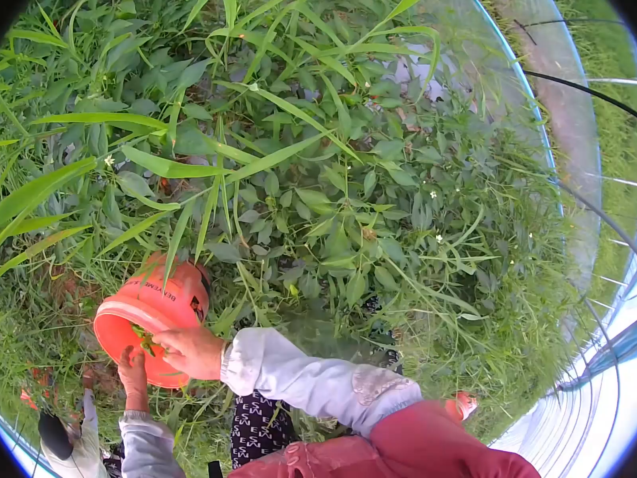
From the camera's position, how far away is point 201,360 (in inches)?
10.29

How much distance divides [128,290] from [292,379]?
48.4 centimetres

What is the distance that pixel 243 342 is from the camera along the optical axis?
286 mm

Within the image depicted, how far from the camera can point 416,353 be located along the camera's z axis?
1.102 meters

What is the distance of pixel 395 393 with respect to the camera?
24.0 centimetres

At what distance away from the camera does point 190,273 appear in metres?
0.634

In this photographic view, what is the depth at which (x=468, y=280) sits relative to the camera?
759 mm

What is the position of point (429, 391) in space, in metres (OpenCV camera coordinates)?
(0.787, 1.085, 1.356)

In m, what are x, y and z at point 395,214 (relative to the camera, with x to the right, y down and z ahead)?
(0.132, -0.041, 0.403)

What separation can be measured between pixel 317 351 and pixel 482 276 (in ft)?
1.576

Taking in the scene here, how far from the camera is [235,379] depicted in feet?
0.840

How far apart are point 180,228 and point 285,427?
1.455 ft

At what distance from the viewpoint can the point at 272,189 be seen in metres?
0.392

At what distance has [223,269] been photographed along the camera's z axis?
71.4cm

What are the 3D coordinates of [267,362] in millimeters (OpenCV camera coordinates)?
(-64, 156, 278)

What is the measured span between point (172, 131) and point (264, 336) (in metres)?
0.289
